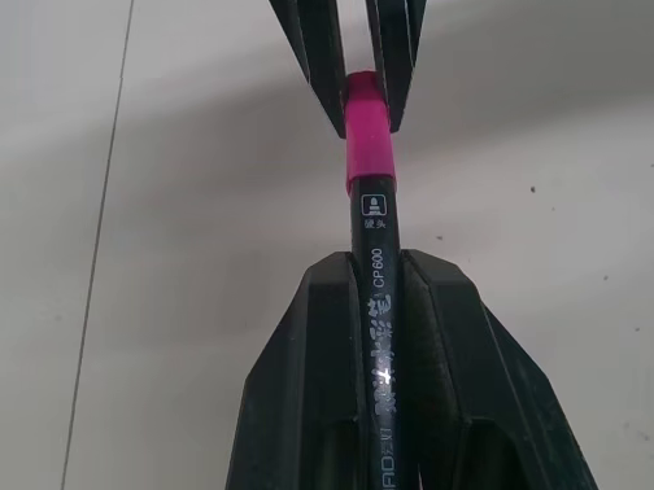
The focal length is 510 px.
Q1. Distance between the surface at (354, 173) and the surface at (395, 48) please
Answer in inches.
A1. About 1.1 inches

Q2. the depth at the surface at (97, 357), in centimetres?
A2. About 20.8 centimetres

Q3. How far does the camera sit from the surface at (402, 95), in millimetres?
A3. About 113 millimetres

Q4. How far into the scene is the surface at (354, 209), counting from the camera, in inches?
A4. About 3.8 inches

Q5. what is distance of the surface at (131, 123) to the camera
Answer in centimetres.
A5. About 25.9 centimetres

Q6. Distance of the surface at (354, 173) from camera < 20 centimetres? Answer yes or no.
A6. Yes

